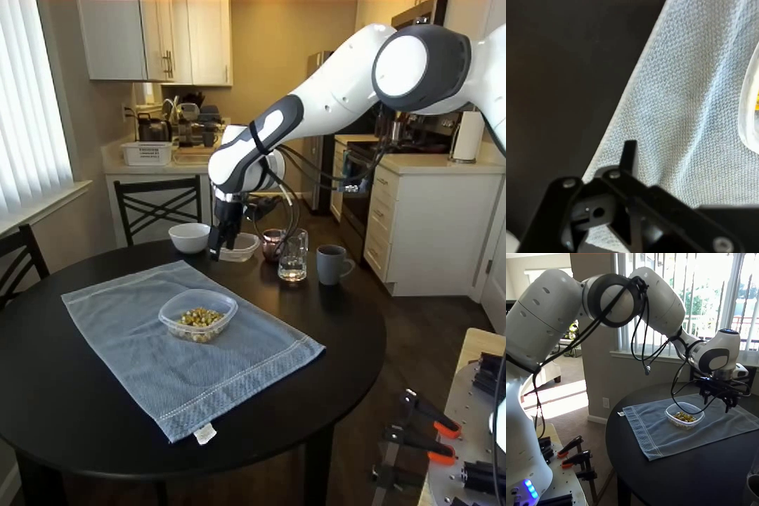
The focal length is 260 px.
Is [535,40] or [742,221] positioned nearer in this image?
[742,221]

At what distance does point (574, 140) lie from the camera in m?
0.333

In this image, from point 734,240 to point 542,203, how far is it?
0.069 meters

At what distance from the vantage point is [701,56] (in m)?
0.262

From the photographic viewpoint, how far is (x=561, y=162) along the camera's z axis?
0.353m

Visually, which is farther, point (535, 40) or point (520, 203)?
point (520, 203)

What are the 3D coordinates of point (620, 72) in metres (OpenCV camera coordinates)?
(-0.012, -0.059, 0.282)

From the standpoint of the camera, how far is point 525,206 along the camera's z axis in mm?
400

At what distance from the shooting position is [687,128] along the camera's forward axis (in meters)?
0.305

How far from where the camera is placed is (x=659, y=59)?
0.269 metres

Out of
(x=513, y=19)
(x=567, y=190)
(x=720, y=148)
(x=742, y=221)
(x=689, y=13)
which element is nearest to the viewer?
(x=742, y=221)

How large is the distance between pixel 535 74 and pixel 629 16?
120 millimetres

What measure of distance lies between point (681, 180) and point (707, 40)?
0.617ft

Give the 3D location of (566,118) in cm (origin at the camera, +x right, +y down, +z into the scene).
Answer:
(-7.7, -1.0, 31.7)

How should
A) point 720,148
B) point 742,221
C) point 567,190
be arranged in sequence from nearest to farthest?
point 742,221 < point 567,190 < point 720,148

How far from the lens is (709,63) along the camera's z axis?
0.259 meters

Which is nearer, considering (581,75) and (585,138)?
(581,75)

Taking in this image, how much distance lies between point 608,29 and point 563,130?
13.4 cm

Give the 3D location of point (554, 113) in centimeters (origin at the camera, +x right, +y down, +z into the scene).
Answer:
(-9.0, -1.5, 31.4)

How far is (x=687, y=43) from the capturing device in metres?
0.258

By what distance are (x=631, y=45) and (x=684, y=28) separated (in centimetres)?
5.7

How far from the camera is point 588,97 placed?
30.1cm

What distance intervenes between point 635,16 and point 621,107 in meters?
0.098
